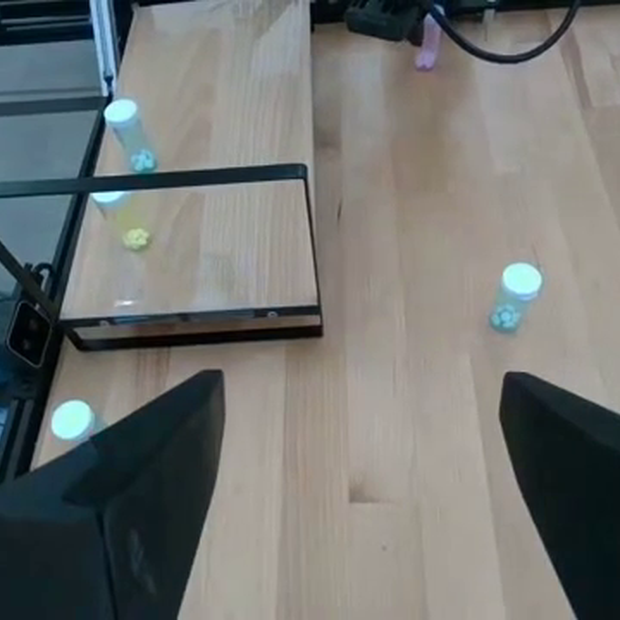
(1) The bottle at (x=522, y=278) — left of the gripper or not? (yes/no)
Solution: no
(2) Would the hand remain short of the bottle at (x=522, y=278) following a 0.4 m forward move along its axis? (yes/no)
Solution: no
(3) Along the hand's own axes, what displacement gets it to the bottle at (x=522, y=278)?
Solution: right 0.137 m; down 0.061 m; forward 0.276 m
